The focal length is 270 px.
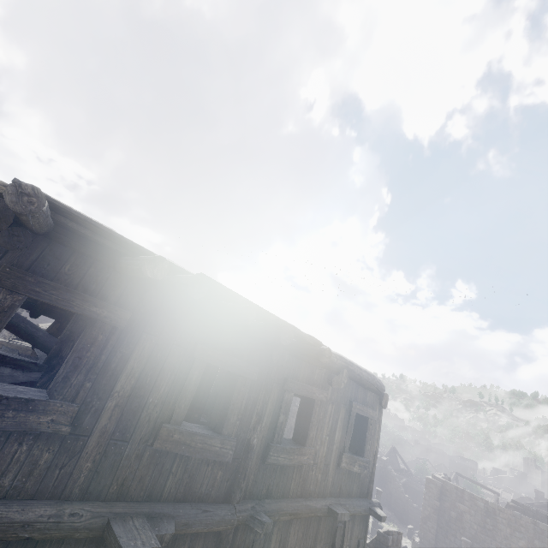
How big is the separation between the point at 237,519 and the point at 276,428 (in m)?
1.38

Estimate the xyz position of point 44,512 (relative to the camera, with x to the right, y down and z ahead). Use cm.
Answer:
(-230, 238, 274)

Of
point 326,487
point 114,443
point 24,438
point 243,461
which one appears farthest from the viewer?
point 326,487

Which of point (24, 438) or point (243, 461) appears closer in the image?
point (24, 438)

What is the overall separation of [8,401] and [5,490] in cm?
85

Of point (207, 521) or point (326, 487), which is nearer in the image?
point (207, 521)

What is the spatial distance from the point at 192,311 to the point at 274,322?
4.53 feet

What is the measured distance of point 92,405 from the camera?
3.20m

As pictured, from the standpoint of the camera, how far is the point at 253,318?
10.8 ft

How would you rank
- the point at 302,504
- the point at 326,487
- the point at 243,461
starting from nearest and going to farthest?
the point at 243,461 → the point at 302,504 → the point at 326,487

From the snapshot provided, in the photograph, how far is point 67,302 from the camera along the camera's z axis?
3068mm

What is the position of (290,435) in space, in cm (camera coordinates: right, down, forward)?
(190, 1839, 3122)

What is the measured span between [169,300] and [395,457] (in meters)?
58.2

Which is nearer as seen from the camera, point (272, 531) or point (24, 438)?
point (24, 438)

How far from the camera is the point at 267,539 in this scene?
464cm

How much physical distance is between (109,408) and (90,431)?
28 cm

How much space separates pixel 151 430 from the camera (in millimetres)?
3613

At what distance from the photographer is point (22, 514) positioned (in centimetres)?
263

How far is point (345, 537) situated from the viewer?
6.04m

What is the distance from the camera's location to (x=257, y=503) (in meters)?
4.55

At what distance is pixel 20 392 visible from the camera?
288 cm

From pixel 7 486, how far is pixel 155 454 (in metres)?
1.44

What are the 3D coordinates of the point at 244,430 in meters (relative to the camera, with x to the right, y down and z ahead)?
(-0.50, 2.62, 4.60)
